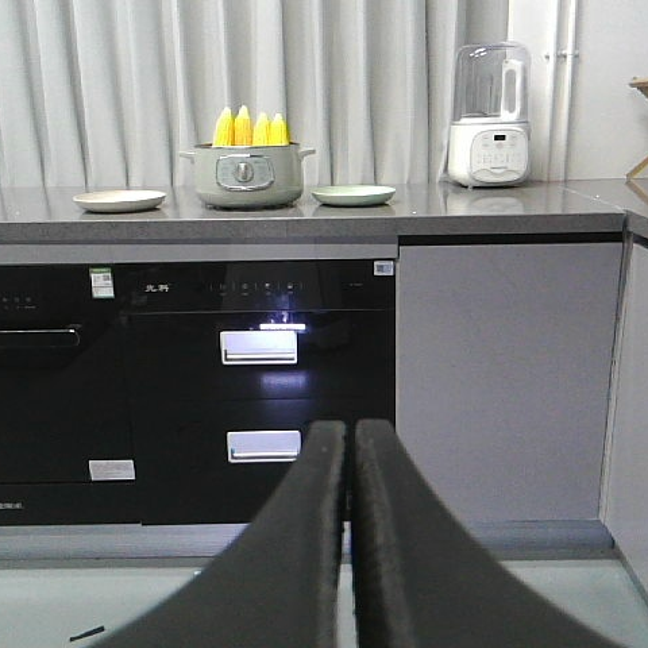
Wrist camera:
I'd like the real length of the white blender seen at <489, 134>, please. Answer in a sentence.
The longest visible dimension of the white blender seen at <489, 134> is 0.36 m.

